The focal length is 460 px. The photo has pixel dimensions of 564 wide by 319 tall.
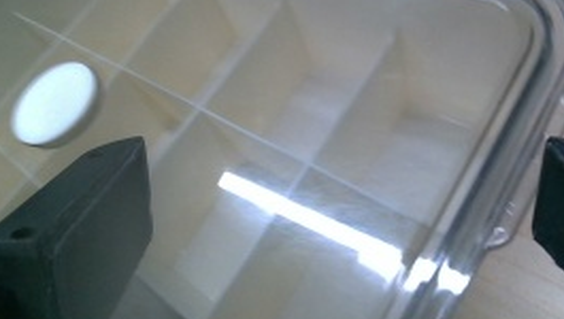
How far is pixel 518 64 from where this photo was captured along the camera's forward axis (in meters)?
0.115

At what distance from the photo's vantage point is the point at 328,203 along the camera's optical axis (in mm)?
169

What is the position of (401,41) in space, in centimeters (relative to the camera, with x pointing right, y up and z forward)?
(4.6, 4.6, 17.5)

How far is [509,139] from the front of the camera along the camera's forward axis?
0.352 ft

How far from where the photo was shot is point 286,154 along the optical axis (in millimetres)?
163

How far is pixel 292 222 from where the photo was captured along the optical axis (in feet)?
0.541

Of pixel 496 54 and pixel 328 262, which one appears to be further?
pixel 328 262

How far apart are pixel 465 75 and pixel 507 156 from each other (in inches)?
2.75

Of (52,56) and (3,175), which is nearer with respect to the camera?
(3,175)

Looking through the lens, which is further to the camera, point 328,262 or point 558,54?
point 328,262

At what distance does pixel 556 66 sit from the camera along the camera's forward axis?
4.35 inches

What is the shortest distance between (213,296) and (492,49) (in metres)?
0.147

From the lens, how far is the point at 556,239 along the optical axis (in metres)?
0.085

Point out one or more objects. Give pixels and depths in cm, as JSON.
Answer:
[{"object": "small white round disc", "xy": [54, 103], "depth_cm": 16.8}]

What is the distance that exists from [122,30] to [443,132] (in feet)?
0.628

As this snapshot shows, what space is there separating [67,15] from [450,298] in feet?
0.941

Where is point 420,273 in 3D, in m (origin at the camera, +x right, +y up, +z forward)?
(0.031, -0.025, 0.102)

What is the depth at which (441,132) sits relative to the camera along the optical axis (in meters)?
0.198
